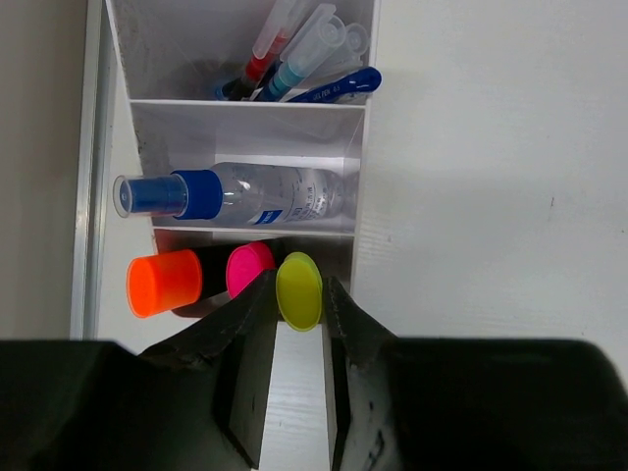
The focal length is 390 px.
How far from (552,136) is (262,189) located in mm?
202

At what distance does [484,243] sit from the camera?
10.22 inches

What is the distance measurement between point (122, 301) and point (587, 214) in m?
0.33

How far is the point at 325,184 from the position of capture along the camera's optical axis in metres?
0.23

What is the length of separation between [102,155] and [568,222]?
33.0 cm

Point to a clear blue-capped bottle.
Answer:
(254, 193)

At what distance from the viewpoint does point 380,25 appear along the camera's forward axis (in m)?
0.26

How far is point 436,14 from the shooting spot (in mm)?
254

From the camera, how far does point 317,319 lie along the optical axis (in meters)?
0.14

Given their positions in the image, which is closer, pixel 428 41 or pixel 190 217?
pixel 190 217

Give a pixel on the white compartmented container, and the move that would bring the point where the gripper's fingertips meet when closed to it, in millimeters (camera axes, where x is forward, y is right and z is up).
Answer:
(246, 106), offset (-1, -20, 68)

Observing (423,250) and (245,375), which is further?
(423,250)

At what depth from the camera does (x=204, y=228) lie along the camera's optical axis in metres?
0.17

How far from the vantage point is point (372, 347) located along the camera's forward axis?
77mm

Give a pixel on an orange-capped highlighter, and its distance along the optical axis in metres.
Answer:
(162, 283), 0.164 metres

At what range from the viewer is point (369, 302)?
0.26 metres

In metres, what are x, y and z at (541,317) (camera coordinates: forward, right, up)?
(0.260, 0.155, -0.053)

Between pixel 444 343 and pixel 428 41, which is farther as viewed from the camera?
pixel 428 41

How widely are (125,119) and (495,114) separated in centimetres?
25.2

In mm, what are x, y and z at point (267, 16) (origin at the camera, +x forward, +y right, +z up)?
(162, -20, 94)
